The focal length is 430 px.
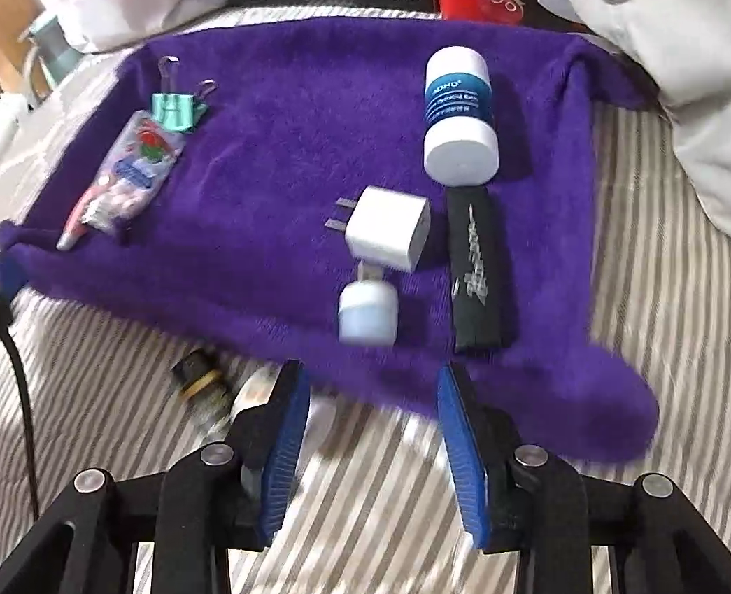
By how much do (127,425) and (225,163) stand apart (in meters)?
0.16

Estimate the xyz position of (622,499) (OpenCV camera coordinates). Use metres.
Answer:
(0.053, 0.043, 0.070)

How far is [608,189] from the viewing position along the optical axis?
0.20 m

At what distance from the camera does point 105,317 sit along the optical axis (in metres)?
0.23

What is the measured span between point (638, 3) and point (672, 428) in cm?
18.6

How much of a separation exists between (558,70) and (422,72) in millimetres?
85

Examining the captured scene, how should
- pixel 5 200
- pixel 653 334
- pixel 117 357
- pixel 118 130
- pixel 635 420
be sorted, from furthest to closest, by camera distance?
pixel 5 200 > pixel 118 130 > pixel 117 357 > pixel 653 334 > pixel 635 420

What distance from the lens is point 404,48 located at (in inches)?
9.18

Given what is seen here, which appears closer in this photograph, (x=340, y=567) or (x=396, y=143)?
(x=340, y=567)

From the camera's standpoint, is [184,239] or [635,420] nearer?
[635,420]

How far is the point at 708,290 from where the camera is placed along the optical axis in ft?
0.54

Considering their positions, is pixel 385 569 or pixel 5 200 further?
pixel 5 200

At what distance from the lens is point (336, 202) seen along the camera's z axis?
216 millimetres

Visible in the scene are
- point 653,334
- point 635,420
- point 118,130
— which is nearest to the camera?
point 635,420

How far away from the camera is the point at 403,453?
168 mm

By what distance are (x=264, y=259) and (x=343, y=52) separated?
0.15 m

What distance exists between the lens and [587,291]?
5.65 inches

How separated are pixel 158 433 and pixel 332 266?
12.1 centimetres

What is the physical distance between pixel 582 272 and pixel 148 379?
8.23 inches

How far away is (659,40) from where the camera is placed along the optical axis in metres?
0.13

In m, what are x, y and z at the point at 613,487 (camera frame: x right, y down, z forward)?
(0.052, 0.041, 0.074)

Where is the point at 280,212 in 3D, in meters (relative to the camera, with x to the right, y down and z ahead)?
(-0.045, -0.044, 0.221)

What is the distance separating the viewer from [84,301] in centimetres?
22.2
